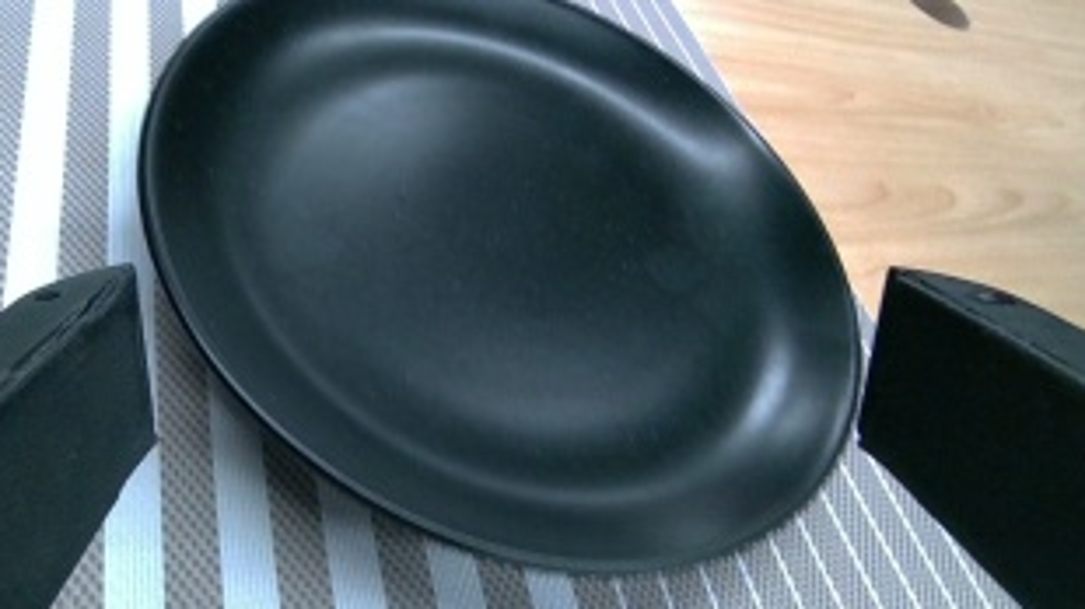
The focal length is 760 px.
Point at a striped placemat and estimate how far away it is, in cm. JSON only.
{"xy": [243, 575], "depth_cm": 15.9}
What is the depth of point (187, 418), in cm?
17.5
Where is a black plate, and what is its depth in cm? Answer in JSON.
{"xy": [502, 274], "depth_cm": 22.7}
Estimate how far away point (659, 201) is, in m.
0.26
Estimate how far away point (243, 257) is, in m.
0.20
